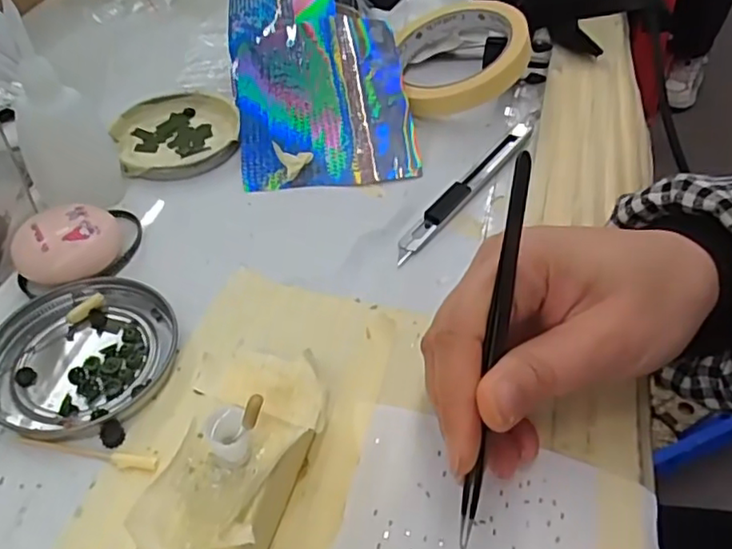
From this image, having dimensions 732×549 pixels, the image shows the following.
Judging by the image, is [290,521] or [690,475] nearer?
[290,521]

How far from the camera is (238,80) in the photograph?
0.391 m

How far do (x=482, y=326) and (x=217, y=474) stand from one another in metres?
0.098

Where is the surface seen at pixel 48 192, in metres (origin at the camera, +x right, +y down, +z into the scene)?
(-0.169, -0.044, 0.326)

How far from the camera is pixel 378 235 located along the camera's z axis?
0.323 metres

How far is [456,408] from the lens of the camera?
7.96 inches

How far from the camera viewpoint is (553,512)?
8.80 inches

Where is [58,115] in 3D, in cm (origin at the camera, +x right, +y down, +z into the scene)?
(-15.3, -7.9, 30.3)

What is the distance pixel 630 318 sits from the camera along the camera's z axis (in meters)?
0.215

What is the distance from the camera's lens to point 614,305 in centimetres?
21.5

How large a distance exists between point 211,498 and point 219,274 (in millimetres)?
135

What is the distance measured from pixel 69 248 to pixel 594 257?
0.227 meters

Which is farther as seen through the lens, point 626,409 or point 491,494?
point 626,409

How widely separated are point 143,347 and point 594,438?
0.191 meters

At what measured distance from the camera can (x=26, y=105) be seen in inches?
11.57

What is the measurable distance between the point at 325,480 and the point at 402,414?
40 millimetres

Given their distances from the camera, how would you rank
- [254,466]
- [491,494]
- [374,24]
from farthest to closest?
[374,24] > [491,494] > [254,466]

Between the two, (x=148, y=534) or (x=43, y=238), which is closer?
(x=148, y=534)

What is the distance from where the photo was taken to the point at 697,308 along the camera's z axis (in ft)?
0.734

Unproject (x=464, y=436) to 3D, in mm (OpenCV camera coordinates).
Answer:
(32, 52, 202)

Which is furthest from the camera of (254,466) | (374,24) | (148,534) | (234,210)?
(374,24)

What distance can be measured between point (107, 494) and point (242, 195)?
173 mm

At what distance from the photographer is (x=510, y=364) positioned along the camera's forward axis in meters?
0.205
